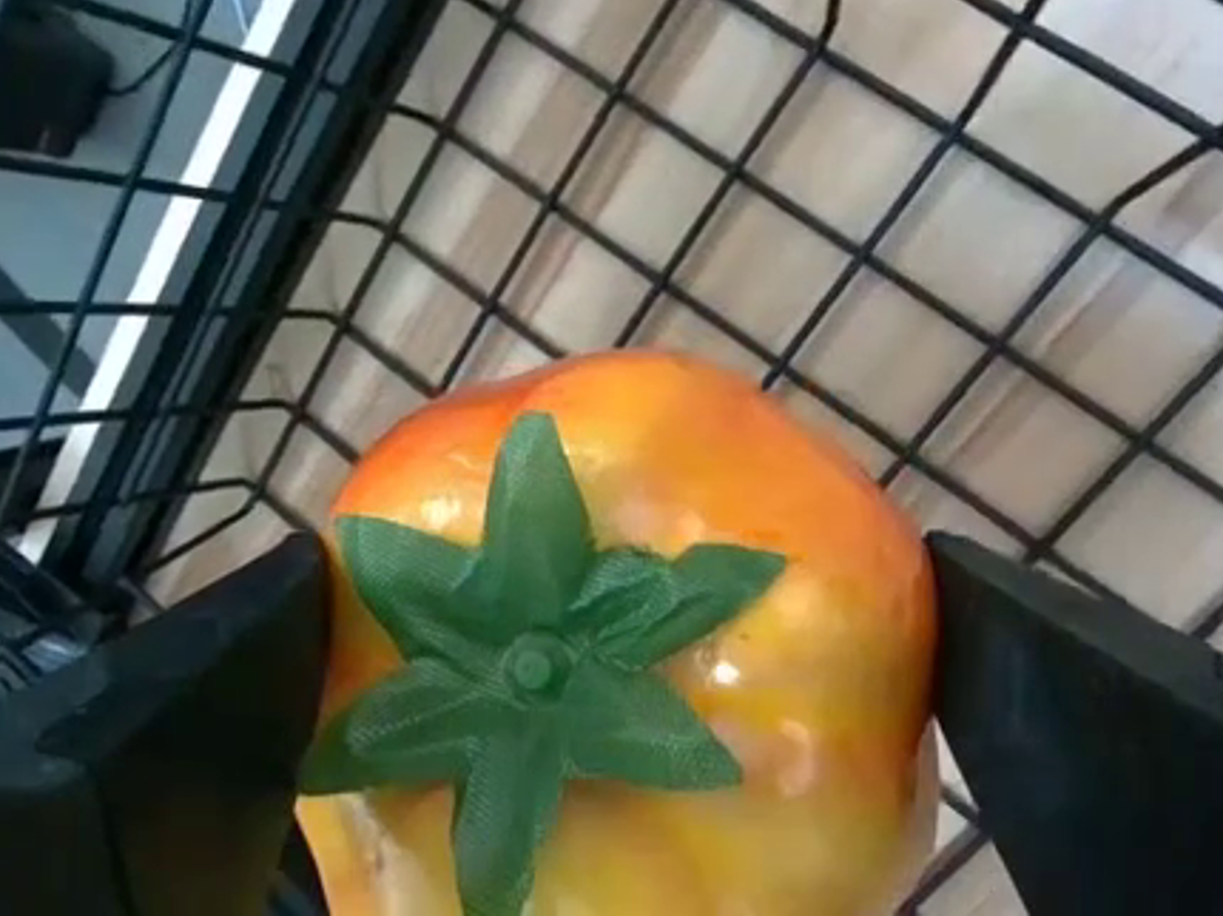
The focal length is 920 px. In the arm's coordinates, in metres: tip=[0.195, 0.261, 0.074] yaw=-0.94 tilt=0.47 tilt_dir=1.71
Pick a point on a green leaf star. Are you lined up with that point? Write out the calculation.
Green leaf star: pixel (624, 604)
Going straight down, the gripper lands at: (627, 572)
Gap right in the image ~ 0.007 m
Gap up in the image ~ 0.004 m
Image right, in the arm's axes = (cos(yaw), sin(yaw)) = (cos(-0.94), sin(-0.94)) = (0.590, -0.808)
Image up, in the arm's axes = (-sin(yaw), cos(yaw)) = (0.808, 0.590)
Move = gap right * image right + gap up * image up = 0.007 * (0.590, -0.808) + 0.004 * (0.808, 0.590) = (0.007, -0.003) m
Target = tip + move = (0.195, 0.261) + (0.007, -0.003) = (0.202, 0.258) m
Length of the move = sqrt(0.007**2 + (-0.003)**2) = 0.008 m
Lined up (within 0.02 m)? 0.008 < 0.02, so yes
